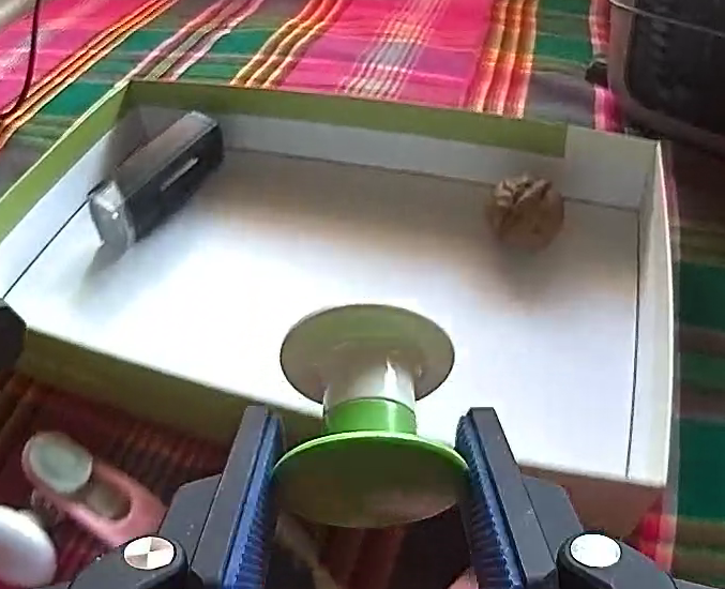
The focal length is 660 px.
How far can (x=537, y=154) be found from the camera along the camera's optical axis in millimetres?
251

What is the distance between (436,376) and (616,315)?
12.3 centimetres

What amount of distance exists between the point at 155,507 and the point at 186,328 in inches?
3.07

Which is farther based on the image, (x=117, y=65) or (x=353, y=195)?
(x=117, y=65)

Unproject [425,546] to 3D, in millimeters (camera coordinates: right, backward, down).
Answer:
(17, -171, 69)

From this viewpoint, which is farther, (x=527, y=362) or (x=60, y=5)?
(x=60, y=5)

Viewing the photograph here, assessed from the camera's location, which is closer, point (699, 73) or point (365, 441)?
point (365, 441)

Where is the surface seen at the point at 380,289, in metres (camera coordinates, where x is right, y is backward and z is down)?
(0.006, -0.235, -0.002)

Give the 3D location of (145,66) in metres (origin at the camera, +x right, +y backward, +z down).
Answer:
(-0.134, -0.374, -0.139)

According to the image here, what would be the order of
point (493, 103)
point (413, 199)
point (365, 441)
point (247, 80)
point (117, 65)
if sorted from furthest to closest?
1. point (117, 65)
2. point (247, 80)
3. point (493, 103)
4. point (413, 199)
5. point (365, 441)

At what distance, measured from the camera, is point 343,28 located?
1.282 feet

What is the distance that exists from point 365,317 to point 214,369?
112mm

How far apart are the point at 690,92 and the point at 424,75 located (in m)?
0.143

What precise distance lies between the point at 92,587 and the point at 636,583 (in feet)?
0.221

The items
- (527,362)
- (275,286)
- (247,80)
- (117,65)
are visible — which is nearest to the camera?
(527,362)

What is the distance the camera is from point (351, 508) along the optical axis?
0.361 feet

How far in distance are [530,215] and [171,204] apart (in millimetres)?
143

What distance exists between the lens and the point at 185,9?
1.450 feet

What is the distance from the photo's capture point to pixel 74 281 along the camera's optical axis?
24.5 cm

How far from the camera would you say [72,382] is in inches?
7.79

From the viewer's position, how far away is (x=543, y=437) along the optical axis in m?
0.190

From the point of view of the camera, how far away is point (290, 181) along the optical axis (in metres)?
0.278

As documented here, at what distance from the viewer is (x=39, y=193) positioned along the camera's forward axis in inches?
9.75
